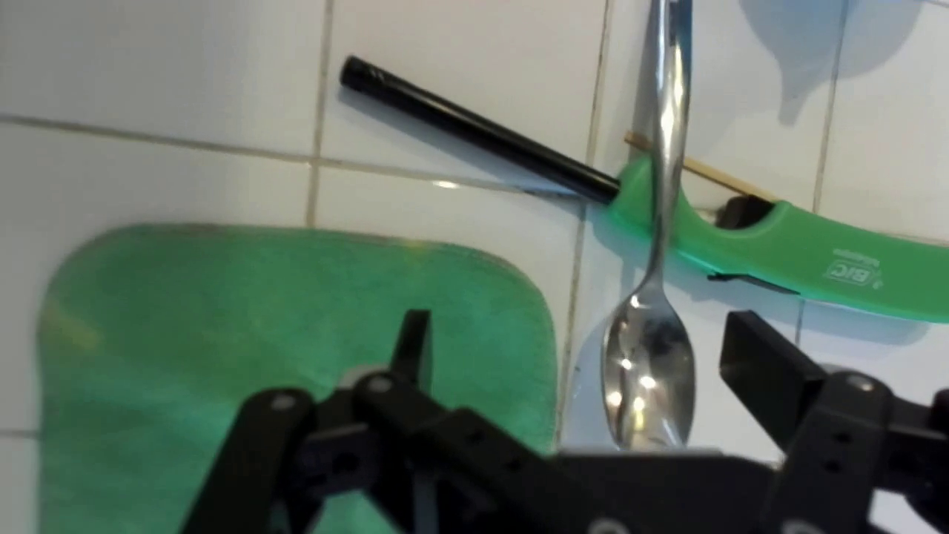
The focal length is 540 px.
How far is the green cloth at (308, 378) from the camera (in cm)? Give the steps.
Physical span ≈ 19.8 cm
Edges: (38, 378), (556, 378)
Apparent span = 556 - 38 = 518 px
Depth = focal length * physical span / apparent span = 540 * 19.8 / 518 = 20.6 cm
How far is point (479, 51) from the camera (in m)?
0.22
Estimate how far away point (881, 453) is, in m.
0.09
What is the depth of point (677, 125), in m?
0.23
